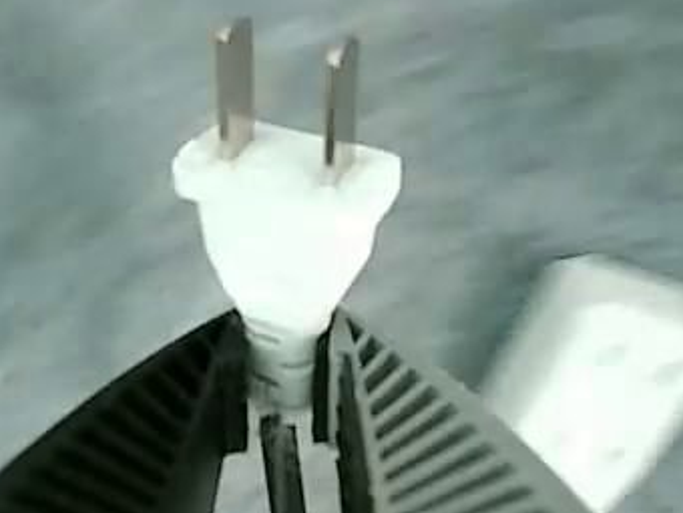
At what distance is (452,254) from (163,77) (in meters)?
0.061

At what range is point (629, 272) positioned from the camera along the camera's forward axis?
170mm

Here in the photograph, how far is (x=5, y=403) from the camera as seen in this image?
0.195 meters

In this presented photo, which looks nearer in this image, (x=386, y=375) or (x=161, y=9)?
(x=386, y=375)

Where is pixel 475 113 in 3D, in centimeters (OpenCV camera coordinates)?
(2.3, -2.4, 15.4)

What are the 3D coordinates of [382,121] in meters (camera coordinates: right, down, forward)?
(0.007, -0.023, 0.156)

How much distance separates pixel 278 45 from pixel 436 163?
0.113 feet

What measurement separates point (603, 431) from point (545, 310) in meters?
0.025

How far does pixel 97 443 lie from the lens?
9.9 centimetres

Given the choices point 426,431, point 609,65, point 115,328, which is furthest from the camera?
point 115,328

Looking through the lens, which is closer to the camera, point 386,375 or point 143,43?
point 386,375

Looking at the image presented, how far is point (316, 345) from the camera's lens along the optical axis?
0.122 m

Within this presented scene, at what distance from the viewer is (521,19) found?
5.72 inches

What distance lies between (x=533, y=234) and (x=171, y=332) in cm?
7.4

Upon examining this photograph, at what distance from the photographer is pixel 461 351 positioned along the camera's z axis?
183 millimetres

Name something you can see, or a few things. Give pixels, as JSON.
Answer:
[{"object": "plug", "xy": [286, 194]}]

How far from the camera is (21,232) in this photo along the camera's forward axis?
173 millimetres

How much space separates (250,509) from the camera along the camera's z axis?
0.211 meters
